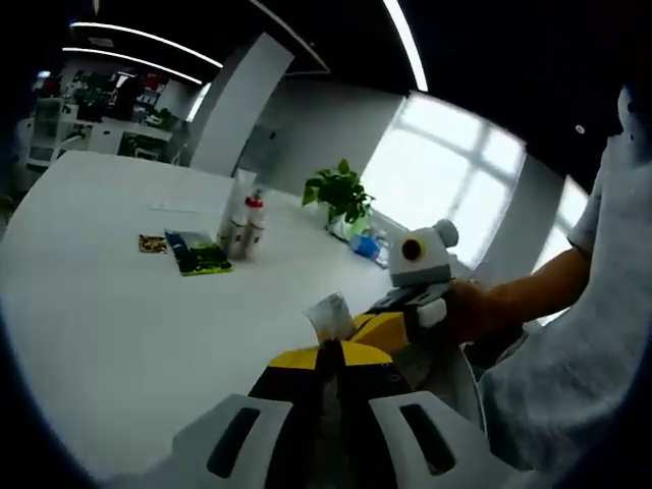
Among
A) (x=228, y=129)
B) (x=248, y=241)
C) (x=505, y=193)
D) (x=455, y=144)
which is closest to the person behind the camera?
(x=248, y=241)

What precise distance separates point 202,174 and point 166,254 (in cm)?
81.0

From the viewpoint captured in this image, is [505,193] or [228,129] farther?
[228,129]

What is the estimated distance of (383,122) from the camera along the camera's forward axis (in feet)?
7.82

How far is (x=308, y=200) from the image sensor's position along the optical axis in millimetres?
1266

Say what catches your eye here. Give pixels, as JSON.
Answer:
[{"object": "small clear sachet", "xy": [330, 317]}]

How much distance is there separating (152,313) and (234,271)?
20.9 centimetres

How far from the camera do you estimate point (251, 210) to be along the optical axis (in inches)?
17.20

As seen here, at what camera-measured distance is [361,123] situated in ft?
8.21

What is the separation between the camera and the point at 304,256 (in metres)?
0.66

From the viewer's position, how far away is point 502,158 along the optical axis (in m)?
1.74

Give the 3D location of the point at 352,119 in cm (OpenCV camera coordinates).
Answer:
(30.5, -167.5, 254.5)

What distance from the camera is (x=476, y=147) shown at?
1888mm

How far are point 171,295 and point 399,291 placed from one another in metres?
0.32

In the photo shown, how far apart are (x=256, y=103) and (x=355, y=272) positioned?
9.360 ft

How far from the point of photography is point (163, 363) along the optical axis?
0.523ft

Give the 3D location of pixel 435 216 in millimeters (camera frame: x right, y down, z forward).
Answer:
(1152, -309, 2156)

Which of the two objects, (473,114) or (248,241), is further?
(473,114)
